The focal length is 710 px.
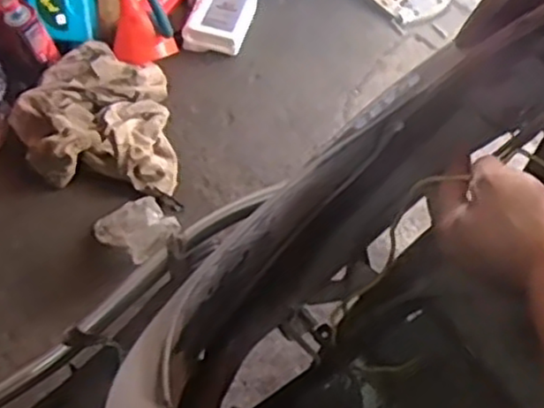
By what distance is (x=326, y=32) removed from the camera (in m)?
1.489

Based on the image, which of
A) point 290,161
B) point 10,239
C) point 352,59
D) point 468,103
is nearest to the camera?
point 468,103

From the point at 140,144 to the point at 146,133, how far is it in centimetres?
3.0

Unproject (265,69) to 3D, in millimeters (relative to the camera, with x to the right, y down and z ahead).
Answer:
(-13, -271, 1419)

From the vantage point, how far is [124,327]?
66.5 centimetres

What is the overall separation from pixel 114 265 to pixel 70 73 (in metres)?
0.355

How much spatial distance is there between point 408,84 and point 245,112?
822 mm

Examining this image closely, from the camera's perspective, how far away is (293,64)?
1.441 meters

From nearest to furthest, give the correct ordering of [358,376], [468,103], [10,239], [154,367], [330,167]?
[154,367]
[330,167]
[468,103]
[358,376]
[10,239]

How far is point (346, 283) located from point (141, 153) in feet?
2.245

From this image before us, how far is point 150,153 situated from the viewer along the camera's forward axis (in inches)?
48.29

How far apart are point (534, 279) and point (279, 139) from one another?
3.096 ft

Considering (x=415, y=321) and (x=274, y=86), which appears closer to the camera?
(x=415, y=321)

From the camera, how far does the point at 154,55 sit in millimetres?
1322

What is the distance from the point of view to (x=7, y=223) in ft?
3.816

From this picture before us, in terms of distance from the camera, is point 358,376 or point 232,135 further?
point 232,135

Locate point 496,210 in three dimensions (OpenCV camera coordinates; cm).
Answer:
(13.3, 0.4, 42.3)

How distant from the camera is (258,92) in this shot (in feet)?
4.546

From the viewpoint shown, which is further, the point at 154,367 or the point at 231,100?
the point at 231,100

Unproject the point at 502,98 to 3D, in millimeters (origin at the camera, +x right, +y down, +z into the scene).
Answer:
(177, -81, 553)

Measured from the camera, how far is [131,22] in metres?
1.333

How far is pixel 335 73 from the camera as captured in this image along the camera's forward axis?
1.443 meters

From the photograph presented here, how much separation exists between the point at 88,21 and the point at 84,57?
107 millimetres
